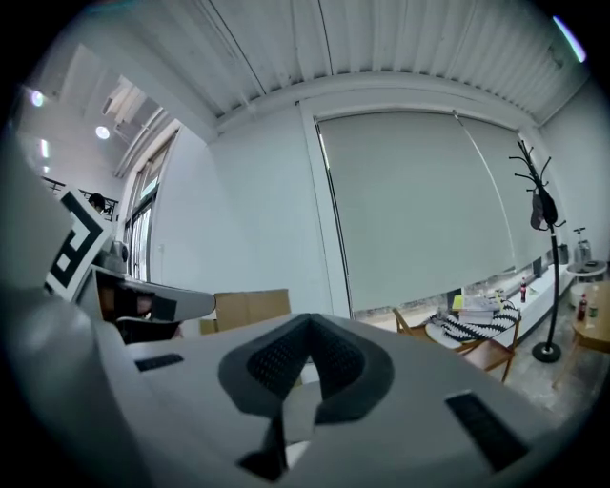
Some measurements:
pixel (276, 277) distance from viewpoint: 92.8 centimeters.
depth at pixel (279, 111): 114.4 centimeters.
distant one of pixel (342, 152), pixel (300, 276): Pixel (342, 152).
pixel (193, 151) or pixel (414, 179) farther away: Pixel (193, 151).
